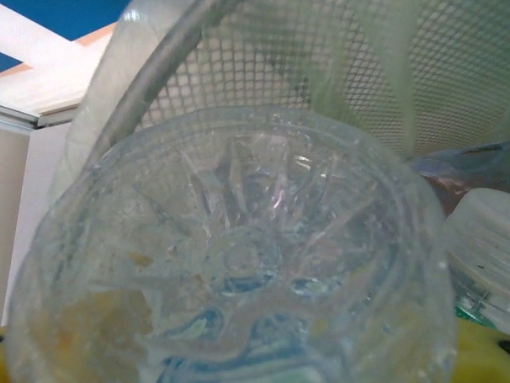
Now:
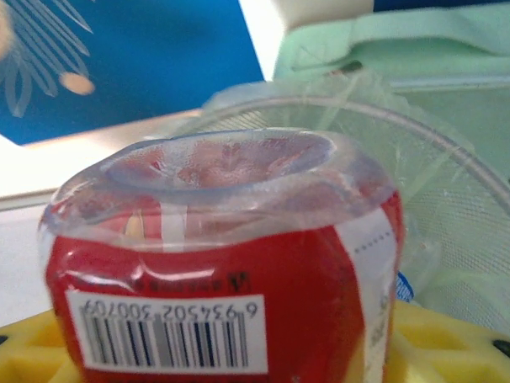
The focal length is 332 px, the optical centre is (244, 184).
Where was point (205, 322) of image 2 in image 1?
moved
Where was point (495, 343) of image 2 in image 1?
on the gripper
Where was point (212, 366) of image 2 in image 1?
out of view
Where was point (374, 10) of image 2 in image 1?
out of view
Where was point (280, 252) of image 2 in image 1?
moved
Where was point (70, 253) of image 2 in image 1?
moved
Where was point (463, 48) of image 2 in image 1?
out of view
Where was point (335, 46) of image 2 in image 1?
out of view
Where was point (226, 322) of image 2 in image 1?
moved
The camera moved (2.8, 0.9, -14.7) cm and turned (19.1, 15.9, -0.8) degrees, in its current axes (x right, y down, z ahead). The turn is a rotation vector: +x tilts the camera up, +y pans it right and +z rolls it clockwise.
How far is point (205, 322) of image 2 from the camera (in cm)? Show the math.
In image 1: it moved, so can't triangulate
Depth by eye ~ 4.9 cm
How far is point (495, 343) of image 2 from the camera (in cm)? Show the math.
In image 1: it moves with the camera, so can't triangulate
Depth by eye ~ 6.3 cm
